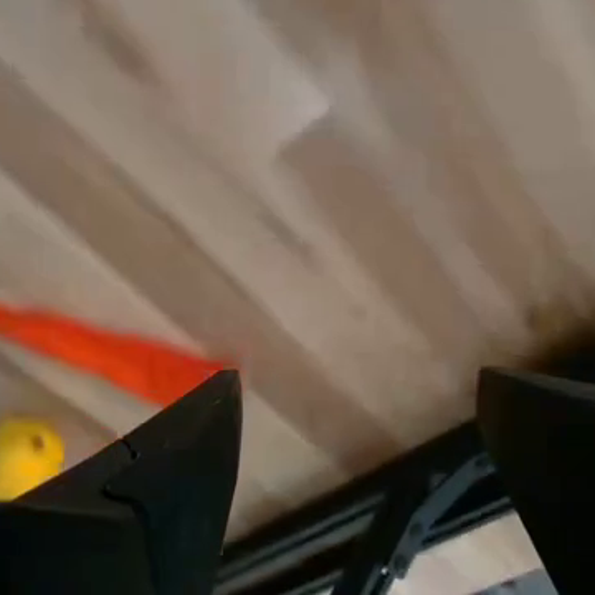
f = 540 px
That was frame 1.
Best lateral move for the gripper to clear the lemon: right.
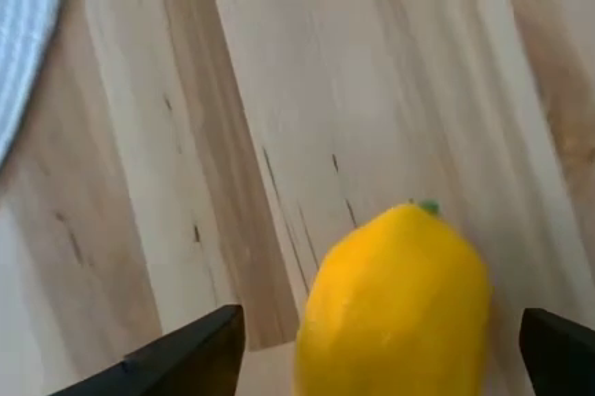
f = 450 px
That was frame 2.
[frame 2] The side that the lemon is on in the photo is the right.
